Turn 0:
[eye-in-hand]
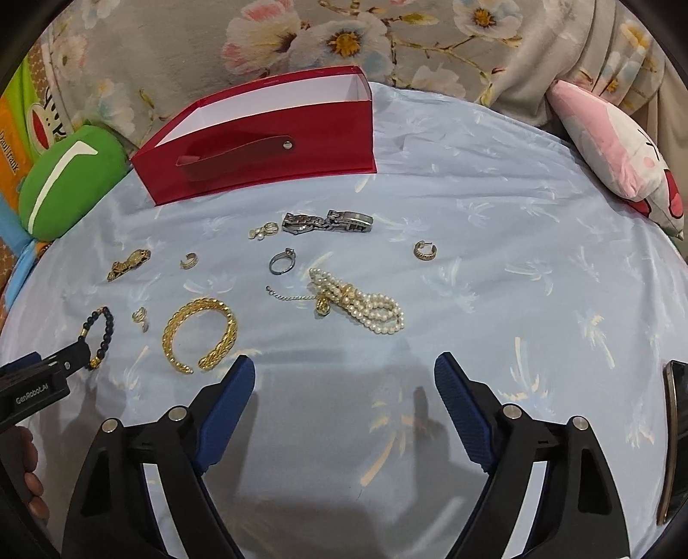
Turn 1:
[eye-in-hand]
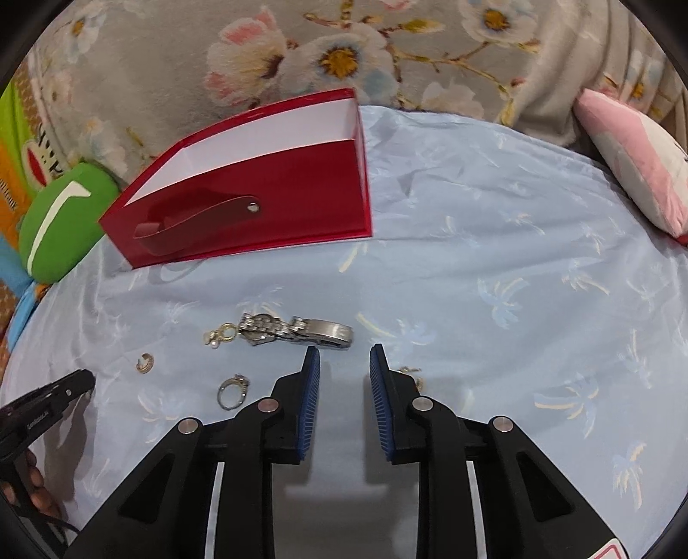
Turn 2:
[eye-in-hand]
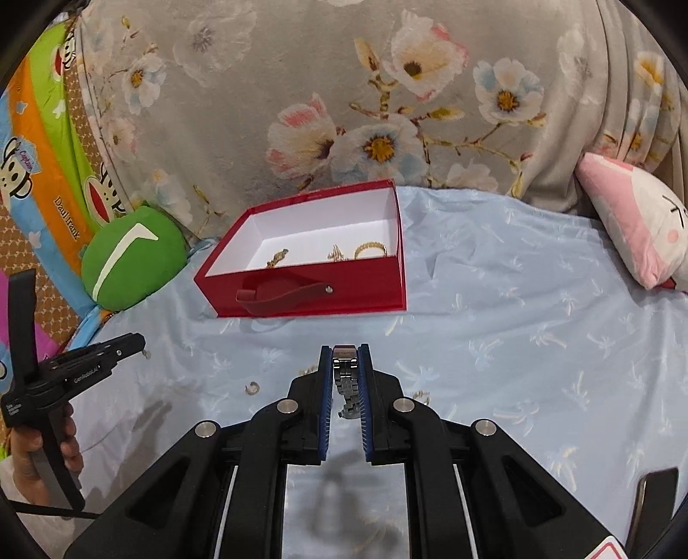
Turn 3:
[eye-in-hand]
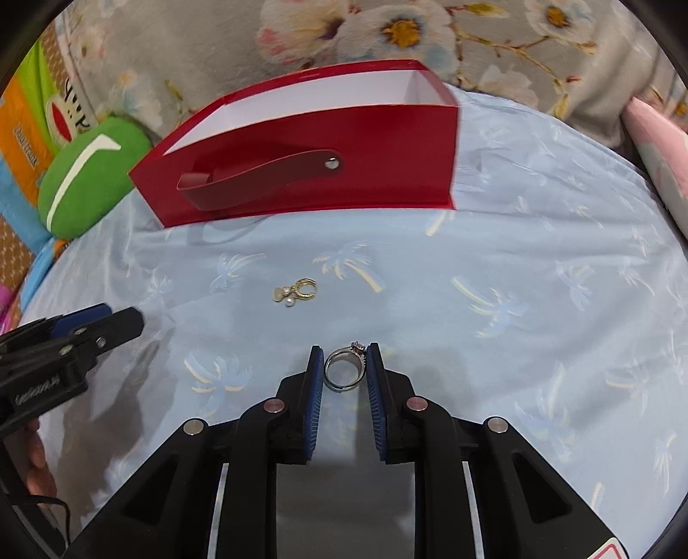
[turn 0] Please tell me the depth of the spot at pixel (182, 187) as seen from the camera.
29.3 centimeters.
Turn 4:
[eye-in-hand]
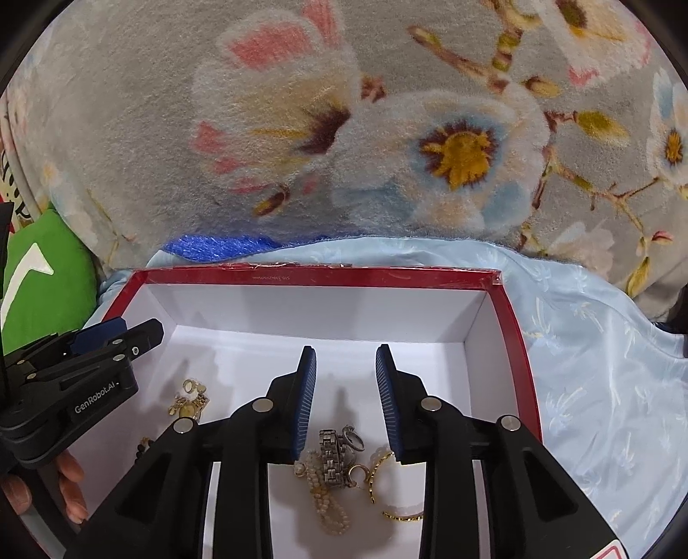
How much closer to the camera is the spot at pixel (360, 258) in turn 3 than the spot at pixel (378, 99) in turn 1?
22.8 centimeters.
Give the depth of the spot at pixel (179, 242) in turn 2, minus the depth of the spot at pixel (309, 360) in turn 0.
52.2 centimeters.
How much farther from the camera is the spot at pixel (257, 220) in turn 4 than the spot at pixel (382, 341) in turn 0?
13.7 centimeters.
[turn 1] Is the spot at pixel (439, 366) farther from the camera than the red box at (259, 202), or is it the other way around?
The red box at (259, 202).
